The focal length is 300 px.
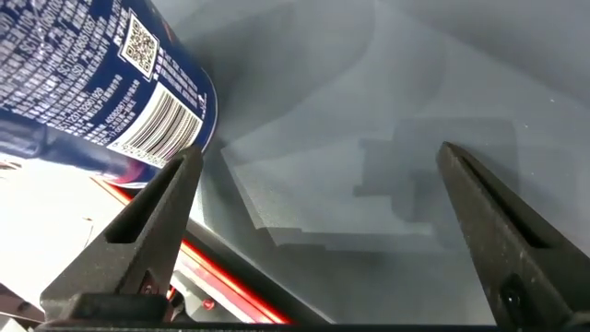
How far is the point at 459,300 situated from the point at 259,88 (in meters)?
0.121

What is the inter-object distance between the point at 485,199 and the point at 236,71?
0.371ft

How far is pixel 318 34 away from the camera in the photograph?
144 millimetres

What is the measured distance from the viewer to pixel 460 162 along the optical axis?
0.109m

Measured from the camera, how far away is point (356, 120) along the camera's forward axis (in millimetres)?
134

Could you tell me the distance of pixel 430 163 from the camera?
12.8 cm

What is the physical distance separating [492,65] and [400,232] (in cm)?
8.6

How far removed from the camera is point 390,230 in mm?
125

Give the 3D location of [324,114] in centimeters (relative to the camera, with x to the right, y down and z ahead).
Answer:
(1.2, -2.4, 13.5)

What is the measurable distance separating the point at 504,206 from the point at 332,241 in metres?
0.063

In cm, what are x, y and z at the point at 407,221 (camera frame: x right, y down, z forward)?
(4.5, 2.2, 12.4)

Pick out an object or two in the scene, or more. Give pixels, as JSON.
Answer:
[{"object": "can", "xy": [101, 83]}]

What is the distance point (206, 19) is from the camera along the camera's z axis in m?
0.149

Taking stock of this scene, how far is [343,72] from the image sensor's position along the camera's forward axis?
0.455 ft

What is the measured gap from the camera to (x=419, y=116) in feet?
0.434
